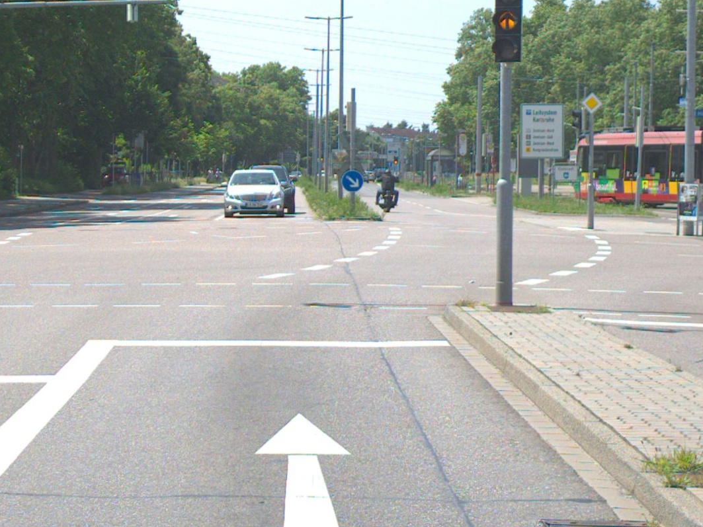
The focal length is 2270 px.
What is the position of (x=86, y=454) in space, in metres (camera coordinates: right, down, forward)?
(-1.39, 1.00, 11.90)

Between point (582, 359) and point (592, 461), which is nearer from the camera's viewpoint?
point (592, 461)

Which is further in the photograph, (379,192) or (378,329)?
(379,192)

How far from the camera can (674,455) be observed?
11.2 m

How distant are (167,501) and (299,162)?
58.7 metres

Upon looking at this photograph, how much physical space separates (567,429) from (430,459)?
1.59 m

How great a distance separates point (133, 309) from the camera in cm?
2312

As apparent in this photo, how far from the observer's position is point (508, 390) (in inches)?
605

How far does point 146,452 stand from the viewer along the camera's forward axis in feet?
39.3

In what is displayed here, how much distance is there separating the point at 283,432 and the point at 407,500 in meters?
2.57

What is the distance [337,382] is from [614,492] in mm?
5483

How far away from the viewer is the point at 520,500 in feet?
33.9

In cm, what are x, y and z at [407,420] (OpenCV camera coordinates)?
(33, 94, 1367)

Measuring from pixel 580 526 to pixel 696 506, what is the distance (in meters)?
0.56

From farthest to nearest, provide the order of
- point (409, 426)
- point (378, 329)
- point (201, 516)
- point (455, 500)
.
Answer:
1. point (378, 329)
2. point (409, 426)
3. point (455, 500)
4. point (201, 516)

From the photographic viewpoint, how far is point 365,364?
680 inches

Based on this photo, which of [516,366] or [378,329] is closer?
[516,366]

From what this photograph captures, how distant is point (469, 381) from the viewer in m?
15.9

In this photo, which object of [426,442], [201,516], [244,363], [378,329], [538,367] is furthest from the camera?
[378,329]

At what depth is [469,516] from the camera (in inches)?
387

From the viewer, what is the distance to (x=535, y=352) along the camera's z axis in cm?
1699

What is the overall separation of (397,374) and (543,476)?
213 inches

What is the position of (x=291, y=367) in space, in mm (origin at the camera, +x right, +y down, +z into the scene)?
(-452, 779, 17014)
